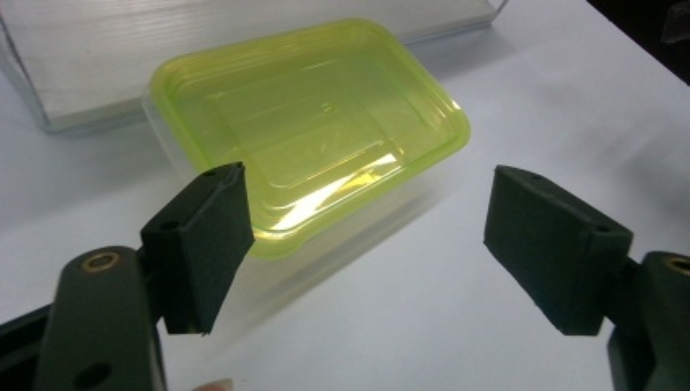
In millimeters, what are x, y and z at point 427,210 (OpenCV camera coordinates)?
(54, 10, 229)

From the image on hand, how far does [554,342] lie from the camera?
208mm

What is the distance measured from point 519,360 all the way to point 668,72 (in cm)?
47.9

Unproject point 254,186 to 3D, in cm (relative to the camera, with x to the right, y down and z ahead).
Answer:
(-3.8, -0.4, 15.3)

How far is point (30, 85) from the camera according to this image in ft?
0.586

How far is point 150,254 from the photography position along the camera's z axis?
72 millimetres

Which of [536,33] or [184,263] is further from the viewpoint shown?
[536,33]

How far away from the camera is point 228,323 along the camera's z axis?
16.2 cm

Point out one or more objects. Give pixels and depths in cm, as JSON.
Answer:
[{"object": "box", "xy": [314, 129], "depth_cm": 18.0}]

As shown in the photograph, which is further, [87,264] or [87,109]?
[87,109]

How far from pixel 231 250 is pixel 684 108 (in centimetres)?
54.4

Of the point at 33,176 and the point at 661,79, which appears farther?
the point at 661,79

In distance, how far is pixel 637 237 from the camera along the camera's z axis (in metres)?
0.277

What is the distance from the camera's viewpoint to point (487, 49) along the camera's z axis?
1.141 feet

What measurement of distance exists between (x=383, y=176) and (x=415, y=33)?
192mm

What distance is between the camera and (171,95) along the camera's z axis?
0.525 ft

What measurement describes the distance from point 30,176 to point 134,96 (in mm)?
63

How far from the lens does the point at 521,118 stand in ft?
1.014
